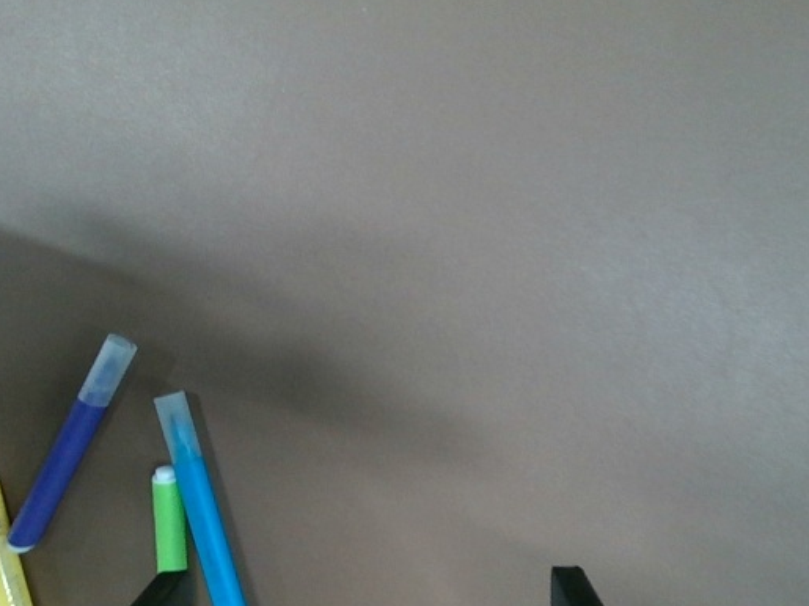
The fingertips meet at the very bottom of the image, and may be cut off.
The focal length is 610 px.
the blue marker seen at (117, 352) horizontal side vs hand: left
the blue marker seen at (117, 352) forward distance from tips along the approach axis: 5.6 in
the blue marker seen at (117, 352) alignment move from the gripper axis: left 5.2 in / up 1.8 in
